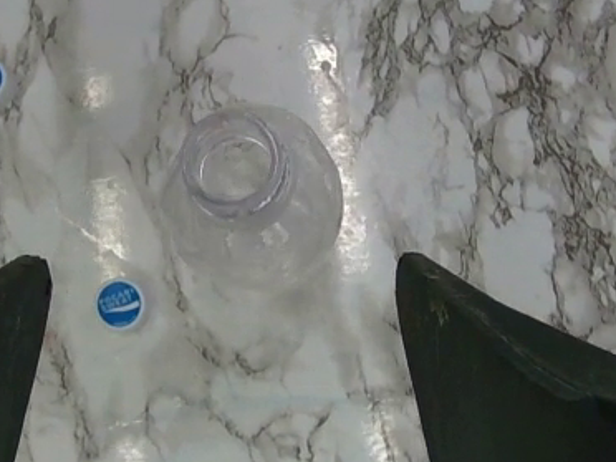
As the crow flies, the surface at [40, 73] to the surface at [201, 396] is 21.6 cm.
From where the picture was taken, the surface at [553, 308] is about 36.6 cm away.
The depth of the surface at [201, 396] is 36.1 cm.
